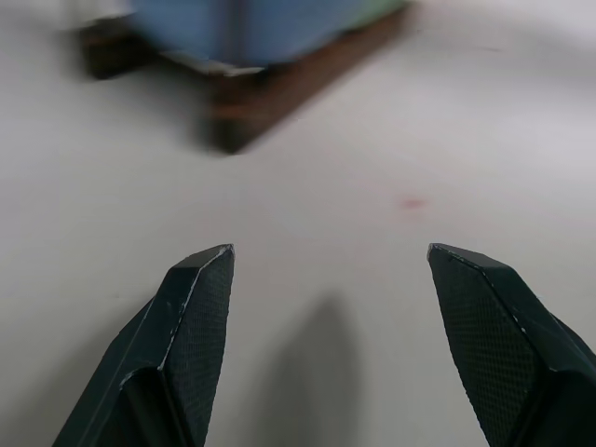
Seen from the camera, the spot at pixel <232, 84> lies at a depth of 15.8 cm.
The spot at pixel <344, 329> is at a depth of 11.5 cm.
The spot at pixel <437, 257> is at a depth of 10.2 cm.
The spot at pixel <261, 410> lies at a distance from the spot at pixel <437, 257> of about 6.3 cm.
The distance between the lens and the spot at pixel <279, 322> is 11.3 cm.
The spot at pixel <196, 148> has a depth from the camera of 16.3 cm.
